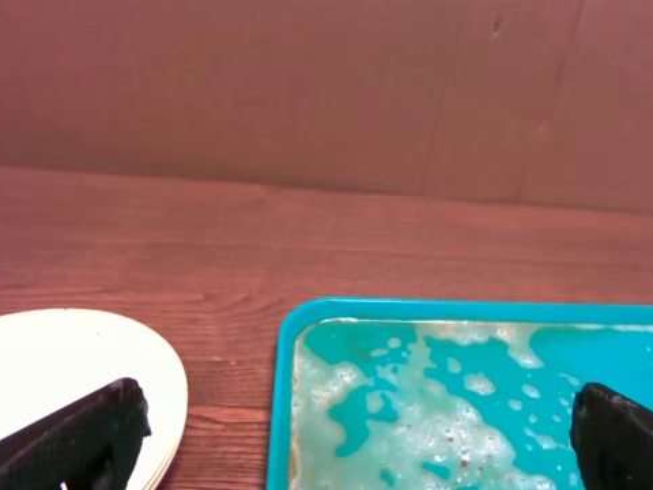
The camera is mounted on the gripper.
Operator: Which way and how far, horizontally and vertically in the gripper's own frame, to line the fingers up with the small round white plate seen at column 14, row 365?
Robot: 22.8cm to the left and 12.6cm down
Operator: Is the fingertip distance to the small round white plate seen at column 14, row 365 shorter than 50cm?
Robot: yes
